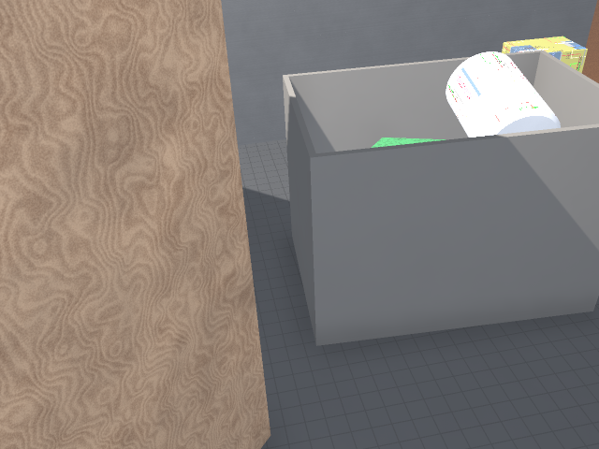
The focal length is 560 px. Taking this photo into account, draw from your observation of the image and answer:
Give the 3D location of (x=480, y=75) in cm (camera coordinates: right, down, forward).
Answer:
(17.7, -14.6, 55.3)

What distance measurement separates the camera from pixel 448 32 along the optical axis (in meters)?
1.25

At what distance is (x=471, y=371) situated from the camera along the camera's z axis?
548 mm

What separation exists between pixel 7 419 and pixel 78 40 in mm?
166

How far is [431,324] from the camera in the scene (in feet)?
1.93

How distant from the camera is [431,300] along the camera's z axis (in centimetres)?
56.8

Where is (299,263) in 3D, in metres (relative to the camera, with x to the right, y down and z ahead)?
(-0.001, 0.047, 0.684)

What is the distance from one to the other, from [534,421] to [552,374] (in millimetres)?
62

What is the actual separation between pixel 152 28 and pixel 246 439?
33.5 cm

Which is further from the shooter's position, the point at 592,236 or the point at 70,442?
the point at 592,236

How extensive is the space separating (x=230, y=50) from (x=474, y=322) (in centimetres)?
81.4

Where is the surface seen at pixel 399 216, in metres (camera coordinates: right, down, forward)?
(0.089, -0.007, 0.504)

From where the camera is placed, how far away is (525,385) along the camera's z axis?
53.2 centimetres

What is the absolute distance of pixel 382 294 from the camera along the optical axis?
55.4cm

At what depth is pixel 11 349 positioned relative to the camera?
23.4 centimetres

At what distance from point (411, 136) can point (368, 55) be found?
0.62 metres

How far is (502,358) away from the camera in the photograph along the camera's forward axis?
1.838 ft

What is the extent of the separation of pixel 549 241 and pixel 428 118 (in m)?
0.21

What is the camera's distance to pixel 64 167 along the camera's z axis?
0.23 m
